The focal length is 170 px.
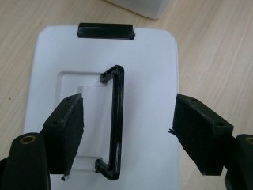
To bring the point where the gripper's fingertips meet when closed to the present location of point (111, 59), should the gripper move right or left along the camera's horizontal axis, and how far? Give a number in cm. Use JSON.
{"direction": "left", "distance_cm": 2.0}

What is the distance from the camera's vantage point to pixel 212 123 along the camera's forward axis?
7.4 centimetres

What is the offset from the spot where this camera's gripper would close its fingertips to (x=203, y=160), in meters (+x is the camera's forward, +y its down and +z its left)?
(-0.036, 0.021, -0.033)

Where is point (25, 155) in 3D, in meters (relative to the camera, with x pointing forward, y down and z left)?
(0.056, 0.021, 0.035)

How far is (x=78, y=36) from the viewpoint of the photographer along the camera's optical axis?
204 mm

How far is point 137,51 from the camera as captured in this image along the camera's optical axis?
0.671 feet

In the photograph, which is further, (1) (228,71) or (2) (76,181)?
(1) (228,71)

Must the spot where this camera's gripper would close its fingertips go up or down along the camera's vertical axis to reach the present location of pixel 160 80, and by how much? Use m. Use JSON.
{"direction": "up", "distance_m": 0.024}

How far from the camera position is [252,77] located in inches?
9.34

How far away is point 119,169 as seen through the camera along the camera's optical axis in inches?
5.88

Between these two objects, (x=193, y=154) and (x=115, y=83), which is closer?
(x=193, y=154)

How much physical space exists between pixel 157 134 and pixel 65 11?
0.686 feet

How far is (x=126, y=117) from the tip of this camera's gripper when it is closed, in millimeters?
79

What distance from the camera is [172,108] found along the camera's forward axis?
195mm

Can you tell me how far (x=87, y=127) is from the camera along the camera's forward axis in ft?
0.62

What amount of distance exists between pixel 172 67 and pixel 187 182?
0.14 metres

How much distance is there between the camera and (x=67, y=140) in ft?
0.24

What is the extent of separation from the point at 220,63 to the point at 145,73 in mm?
112

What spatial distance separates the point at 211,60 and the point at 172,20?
0.255 feet

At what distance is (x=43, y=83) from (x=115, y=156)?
0.390 feet

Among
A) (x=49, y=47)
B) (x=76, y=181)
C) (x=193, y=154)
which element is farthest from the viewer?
(x=49, y=47)

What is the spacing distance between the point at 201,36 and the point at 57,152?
9.57 inches

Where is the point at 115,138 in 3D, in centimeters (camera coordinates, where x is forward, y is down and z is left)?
(14.7, 3.8, 0.9)

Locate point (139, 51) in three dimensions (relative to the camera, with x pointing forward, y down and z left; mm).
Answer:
(205, -52, -15)

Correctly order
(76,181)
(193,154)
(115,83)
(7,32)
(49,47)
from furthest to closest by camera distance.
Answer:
(7,32) > (49,47) > (76,181) > (115,83) > (193,154)

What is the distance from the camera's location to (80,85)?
198 mm

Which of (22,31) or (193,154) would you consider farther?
(22,31)
